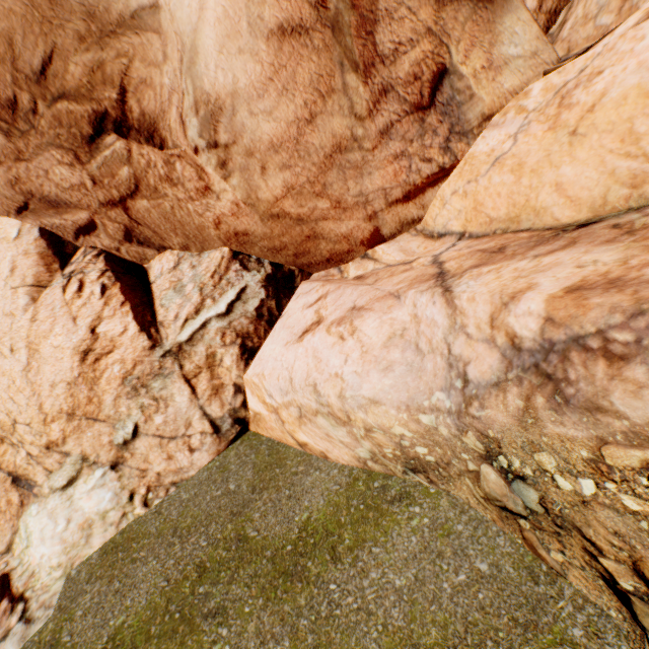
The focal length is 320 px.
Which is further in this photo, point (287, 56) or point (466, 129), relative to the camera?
point (466, 129)

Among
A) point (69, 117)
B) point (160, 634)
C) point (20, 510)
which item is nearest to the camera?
point (160, 634)

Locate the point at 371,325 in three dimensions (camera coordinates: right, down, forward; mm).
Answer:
(830, 9, 5711)

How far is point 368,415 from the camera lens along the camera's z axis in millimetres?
4824

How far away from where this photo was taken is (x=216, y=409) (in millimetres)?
6875

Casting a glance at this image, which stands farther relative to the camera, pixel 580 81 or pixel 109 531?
pixel 109 531

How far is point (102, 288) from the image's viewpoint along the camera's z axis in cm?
714

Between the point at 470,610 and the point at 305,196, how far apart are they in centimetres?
697

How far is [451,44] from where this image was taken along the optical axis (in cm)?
649

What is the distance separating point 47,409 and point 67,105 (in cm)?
586

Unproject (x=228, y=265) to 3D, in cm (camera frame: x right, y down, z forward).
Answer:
(-223, -138, 754)

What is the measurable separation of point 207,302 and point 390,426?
4788 mm

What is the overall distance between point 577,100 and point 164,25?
7.14m

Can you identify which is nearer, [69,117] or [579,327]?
[579,327]

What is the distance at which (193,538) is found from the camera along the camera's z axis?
18.1ft

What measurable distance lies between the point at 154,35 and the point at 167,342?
5780mm

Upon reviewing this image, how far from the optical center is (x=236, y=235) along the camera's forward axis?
7.45 m

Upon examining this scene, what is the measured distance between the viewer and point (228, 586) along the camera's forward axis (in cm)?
473

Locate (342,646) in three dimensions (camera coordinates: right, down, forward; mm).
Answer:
(207, 3759, 3789)

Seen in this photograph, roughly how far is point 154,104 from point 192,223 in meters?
2.20

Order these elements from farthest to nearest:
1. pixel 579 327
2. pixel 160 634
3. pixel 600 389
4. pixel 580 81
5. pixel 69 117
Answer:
pixel 69 117
pixel 580 81
pixel 160 634
pixel 579 327
pixel 600 389

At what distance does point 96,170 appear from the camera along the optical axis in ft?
21.4

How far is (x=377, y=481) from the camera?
5.16m
